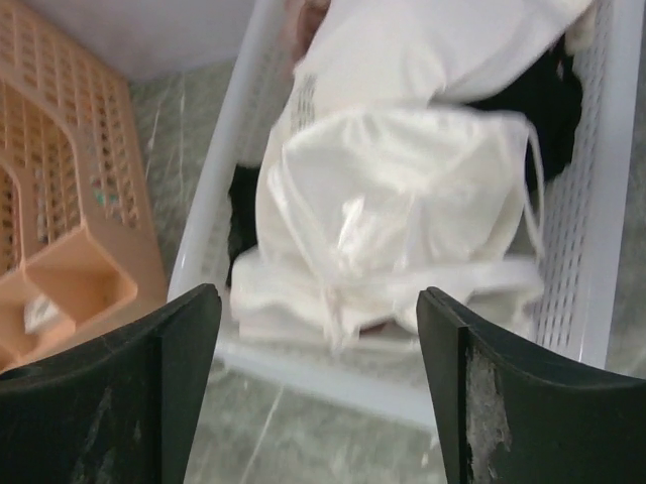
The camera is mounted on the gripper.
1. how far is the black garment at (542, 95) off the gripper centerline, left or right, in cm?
Right: 13.0 cm
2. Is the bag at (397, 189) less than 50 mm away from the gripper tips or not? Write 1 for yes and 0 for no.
0
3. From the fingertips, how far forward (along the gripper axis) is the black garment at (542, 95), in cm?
15.3 cm
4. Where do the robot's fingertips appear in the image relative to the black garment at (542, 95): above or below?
Below
